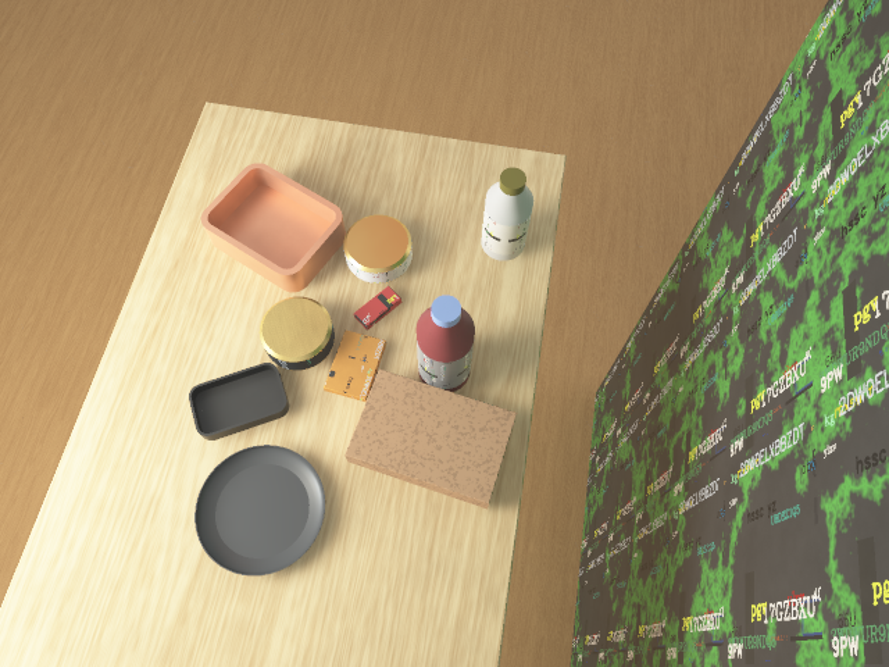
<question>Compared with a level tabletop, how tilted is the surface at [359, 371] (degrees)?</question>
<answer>0°</answer>
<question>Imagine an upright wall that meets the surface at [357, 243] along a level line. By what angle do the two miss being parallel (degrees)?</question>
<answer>90°</answer>
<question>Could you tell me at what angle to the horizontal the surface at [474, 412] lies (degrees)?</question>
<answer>0°</answer>
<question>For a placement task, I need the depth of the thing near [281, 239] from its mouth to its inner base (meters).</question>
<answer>0.04m</answer>
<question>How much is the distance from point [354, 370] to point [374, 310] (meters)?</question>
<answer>0.08m</answer>
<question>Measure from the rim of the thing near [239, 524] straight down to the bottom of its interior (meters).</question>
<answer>0.01m</answer>
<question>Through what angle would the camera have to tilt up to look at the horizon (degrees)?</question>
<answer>65°</answer>
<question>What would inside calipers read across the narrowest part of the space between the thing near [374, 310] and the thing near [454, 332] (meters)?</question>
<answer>0.07m</answer>
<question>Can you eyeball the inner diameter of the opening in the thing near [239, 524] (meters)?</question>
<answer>0.14m</answer>
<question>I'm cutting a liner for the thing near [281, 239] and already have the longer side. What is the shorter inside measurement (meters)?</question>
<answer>0.10m</answer>
